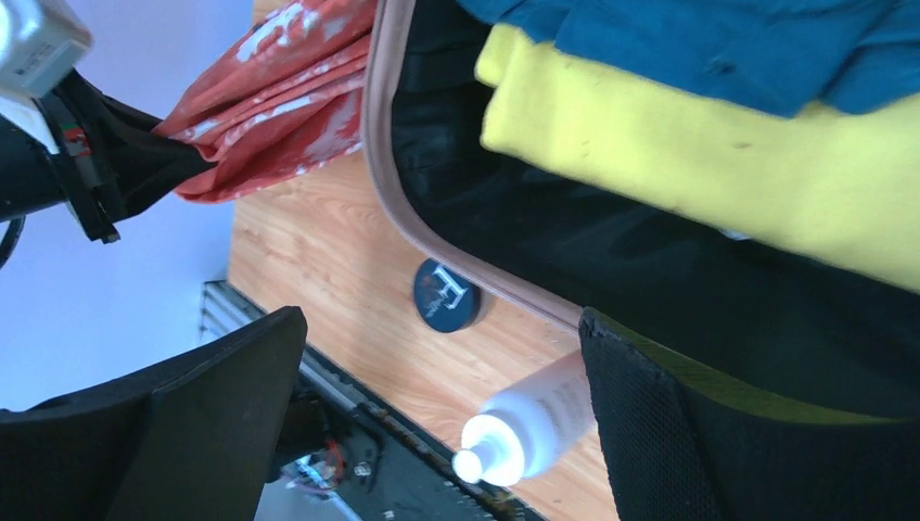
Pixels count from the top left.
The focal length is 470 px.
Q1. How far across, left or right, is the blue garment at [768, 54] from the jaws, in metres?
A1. I'd say 0.128 metres to the right.

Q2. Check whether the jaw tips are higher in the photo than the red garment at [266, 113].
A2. No.

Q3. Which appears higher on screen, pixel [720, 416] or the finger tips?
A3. The finger tips are higher in the picture.

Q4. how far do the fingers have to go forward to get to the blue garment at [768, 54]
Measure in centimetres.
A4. 9.7 centimetres more.

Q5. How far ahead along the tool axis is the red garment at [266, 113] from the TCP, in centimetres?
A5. The red garment at [266, 113]: 20.2 centimetres.

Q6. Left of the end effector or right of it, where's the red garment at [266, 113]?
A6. Left, as far as I can tell.

